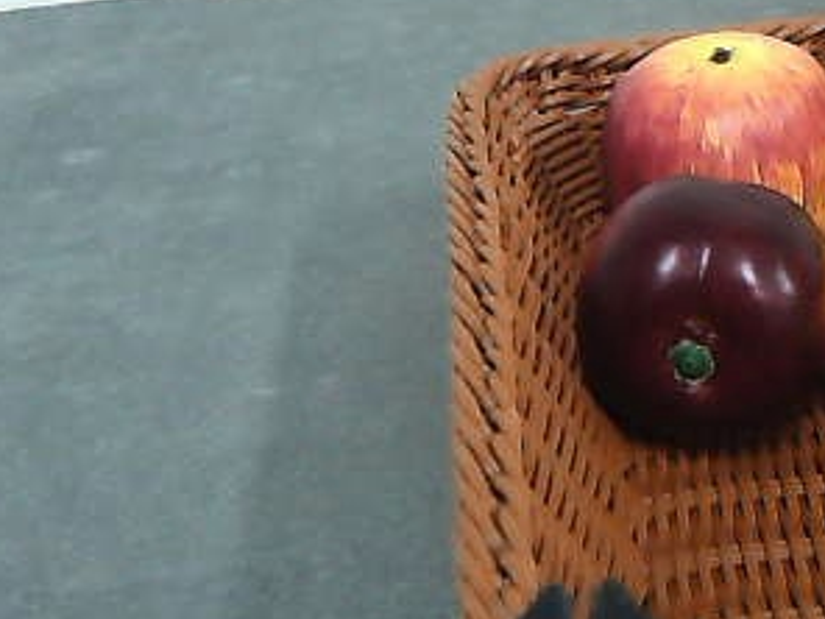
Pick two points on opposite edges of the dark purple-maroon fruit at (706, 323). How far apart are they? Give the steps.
Actual size ~ 6.3 cm
Edge pixels: (691, 439), (725, 182)
Size in the image = sqrt((725 - 691)**2 + (439 - 182)**2) = 259 px
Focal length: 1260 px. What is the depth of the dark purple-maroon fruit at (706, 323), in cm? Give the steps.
Distance = focal length * actual size / size in the image = 1260 * 6.3 / 259 = 30.6 cm
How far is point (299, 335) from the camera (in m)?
0.394
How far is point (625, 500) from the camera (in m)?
0.300
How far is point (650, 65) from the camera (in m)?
0.360
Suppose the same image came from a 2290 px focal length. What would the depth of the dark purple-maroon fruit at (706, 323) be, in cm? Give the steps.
Distance = focal length * actual size / size in the image = 2290 * 6.3 / 259 = 55.7 cm
